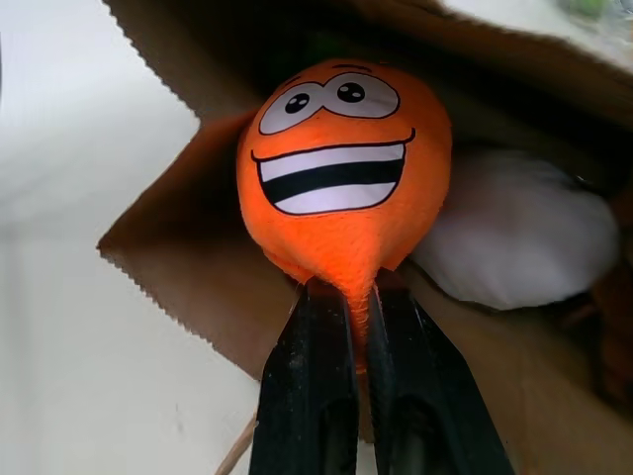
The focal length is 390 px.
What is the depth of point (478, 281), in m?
0.137
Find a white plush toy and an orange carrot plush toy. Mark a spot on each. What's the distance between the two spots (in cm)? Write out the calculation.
White plush toy: pixel (519, 237), depth ≈ 13.1 cm
Orange carrot plush toy: pixel (343, 155), depth ≈ 9.7 cm
Gap across the image ≈ 6.6 cm
Depth gap = 13.1 − 9.7 = 3.4 cm
Distance = √(gap across the image² + depth gap²) = √(6.6² + 3.4²) = 7.4 cm
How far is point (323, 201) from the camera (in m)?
0.095
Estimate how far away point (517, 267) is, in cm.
13.0
